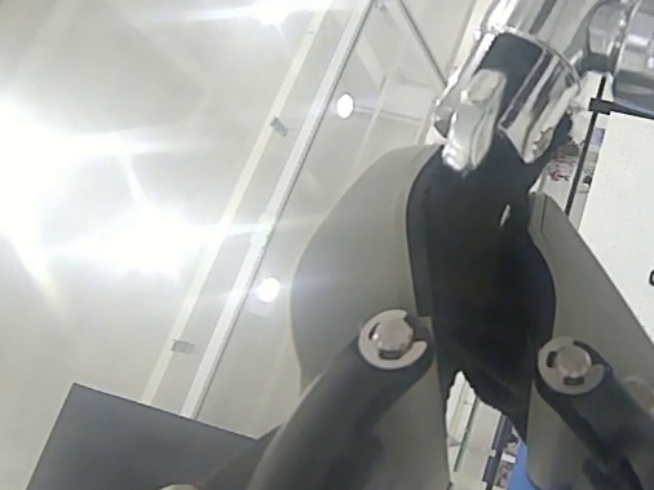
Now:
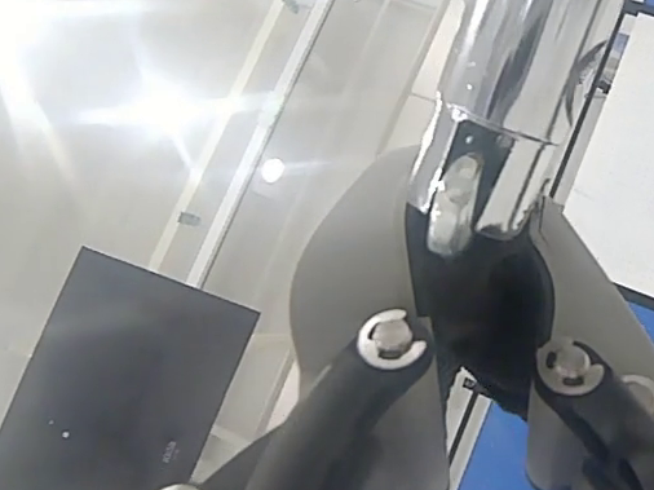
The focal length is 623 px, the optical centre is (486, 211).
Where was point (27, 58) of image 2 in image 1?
[24, 196]
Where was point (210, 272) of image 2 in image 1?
[204, 400]
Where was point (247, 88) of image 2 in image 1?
[239, 211]
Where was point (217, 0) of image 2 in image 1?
[209, 128]
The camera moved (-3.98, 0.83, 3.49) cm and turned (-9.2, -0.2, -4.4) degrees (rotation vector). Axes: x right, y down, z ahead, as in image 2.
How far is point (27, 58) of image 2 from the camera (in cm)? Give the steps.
In image 1: (24, 196)
Lens distortion: too large to triangulate
Depth ≈ 317.9 cm
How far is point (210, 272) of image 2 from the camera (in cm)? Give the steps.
In image 1: (204, 400)
Lens distortion: small
With the camera's turn undone = (204, 400) rotated by (9.2, 0.2, 4.4) degrees = (206, 274)
Disparity in x = 206 - 210 = -4 px, too small to triangulate
Depth ≈ 411.2 cm
